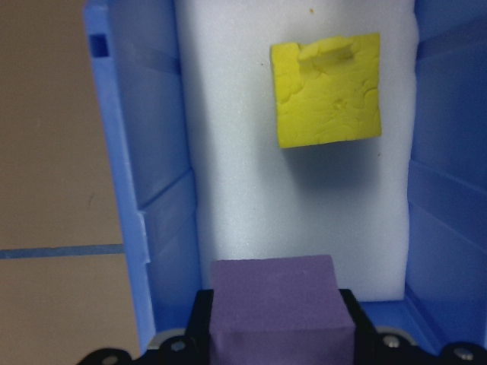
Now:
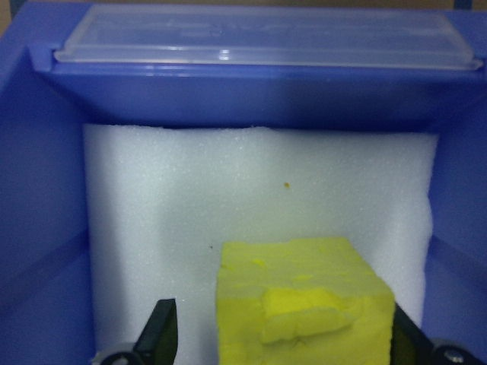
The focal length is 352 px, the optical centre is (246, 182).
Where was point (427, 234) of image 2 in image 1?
[415, 41]
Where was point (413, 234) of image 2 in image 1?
[404, 41]
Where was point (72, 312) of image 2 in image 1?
[176, 105]
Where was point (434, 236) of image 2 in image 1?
[421, 42]
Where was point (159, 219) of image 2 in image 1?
[226, 47]
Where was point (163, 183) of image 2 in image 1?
[227, 20]
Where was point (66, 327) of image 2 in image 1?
[173, 111]
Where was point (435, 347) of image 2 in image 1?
on the gripper
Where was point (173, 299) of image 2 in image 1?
on the gripper
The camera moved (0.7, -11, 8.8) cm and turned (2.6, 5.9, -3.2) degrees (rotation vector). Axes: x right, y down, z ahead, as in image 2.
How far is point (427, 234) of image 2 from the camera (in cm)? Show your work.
Same point in image 1: (415, 41)
Lens distortion: small
With the camera's turn undone = (415, 41) rotated by (-2.6, -5.9, 3.2) degrees = (377, 73)
Parallax in y = 73 − 234 = -161 px
Pixels from centre = 73 − 182 = -109 px
Depth = (focal length × move down − pixels from centre × move ahead) / parallax = (352 × (-11) − (-109) × 8.8) / (-161) = (-3872 − (-959.2)) / (-161) = -2912.8 / (-161) = 18.1 cm
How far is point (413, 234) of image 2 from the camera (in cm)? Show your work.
Same point in image 1: (404, 41)
Lens distortion: small
With the camera's turn undone = (404, 41) rotated by (-2.6, -5.9, 3.2) degrees = (367, 72)
Parallax in y = 72 − 234 = -162 px
Pixels from centre = 72 − 182 = -110 px
Depth = (focal length × move down − pixels from centre × move ahead) / parallax = (352 × (-11) − (-110) × 8.8) / (-162) = (-3872 − (-968)) / (-162) = -2904 / (-162) = 17.9 cm
